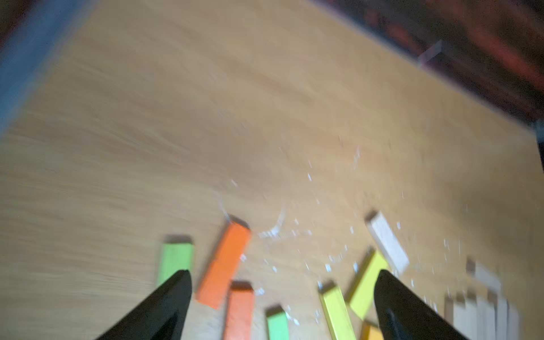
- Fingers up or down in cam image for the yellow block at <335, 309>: down
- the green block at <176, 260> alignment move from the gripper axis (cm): 11.6 to the left and 9.5 down
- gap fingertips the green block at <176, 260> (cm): 17.5
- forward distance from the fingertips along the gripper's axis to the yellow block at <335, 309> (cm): 9.2
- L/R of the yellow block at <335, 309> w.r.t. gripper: right
